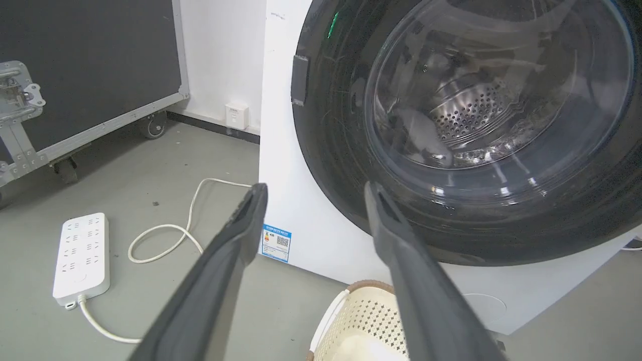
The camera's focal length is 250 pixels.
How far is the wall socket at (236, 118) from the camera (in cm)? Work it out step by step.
Actual size: about 11.0 cm
Edges: (236, 104), (236, 129)
Apparent size = 129 - 104 = 25 px
Depth = focal length * actual size / apparent size = 250 * 11.0 / 25 = 110.0 cm
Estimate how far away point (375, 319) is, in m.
0.487
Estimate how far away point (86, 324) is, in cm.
45.2
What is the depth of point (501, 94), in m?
0.324
